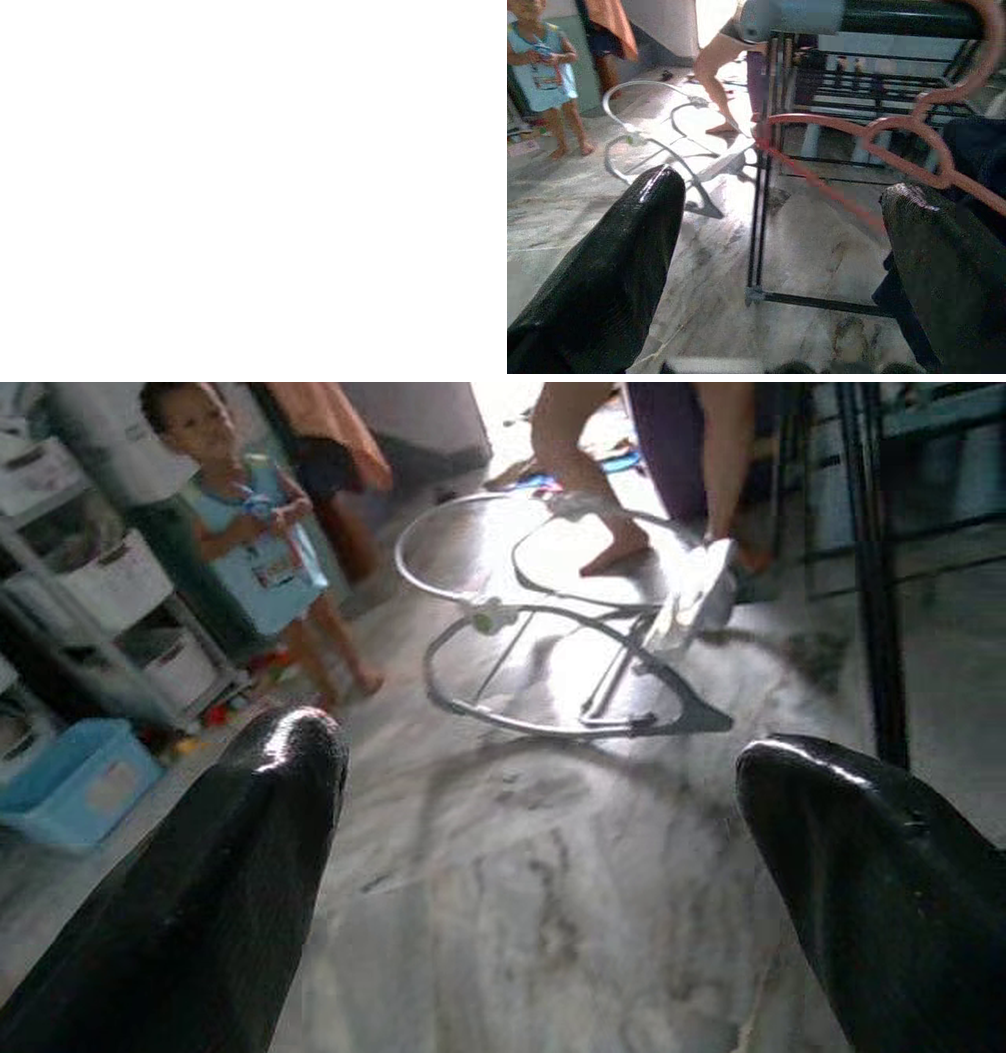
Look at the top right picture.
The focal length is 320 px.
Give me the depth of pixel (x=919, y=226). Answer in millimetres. 81 millimetres
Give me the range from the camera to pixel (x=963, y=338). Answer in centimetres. 6.7 centimetres
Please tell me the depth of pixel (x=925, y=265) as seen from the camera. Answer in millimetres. 78 millimetres
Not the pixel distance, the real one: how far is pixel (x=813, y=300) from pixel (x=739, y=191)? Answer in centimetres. 56.5 centimetres
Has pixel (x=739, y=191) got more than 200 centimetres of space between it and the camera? no
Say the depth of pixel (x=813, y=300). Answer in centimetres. 86.8 centimetres
